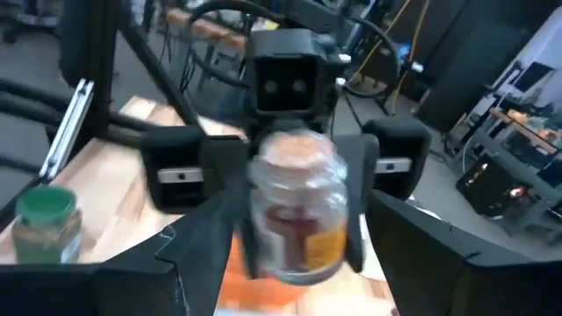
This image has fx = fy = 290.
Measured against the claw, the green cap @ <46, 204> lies left.
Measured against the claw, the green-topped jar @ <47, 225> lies left.
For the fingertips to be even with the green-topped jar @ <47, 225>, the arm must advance 12.5 cm.
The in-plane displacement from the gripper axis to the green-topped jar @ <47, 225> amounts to 22.4 cm to the left and 9.6 cm down.
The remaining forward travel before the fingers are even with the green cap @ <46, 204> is 13.5 cm.
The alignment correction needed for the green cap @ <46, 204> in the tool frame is 22.8 cm to the left and 8.0 cm down.
